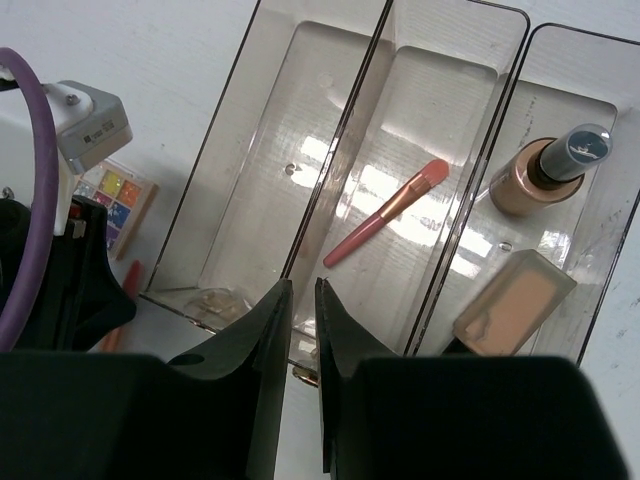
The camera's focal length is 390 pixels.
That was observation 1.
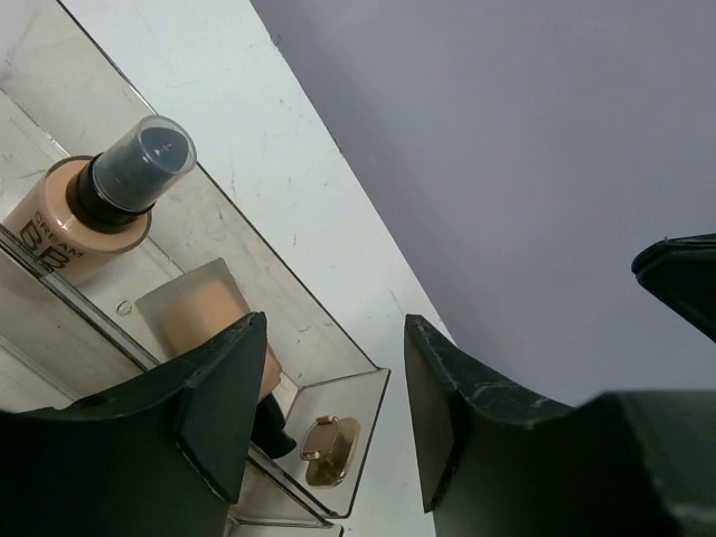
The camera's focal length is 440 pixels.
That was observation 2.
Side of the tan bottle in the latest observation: left.
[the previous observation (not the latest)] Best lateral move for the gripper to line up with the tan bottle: right.
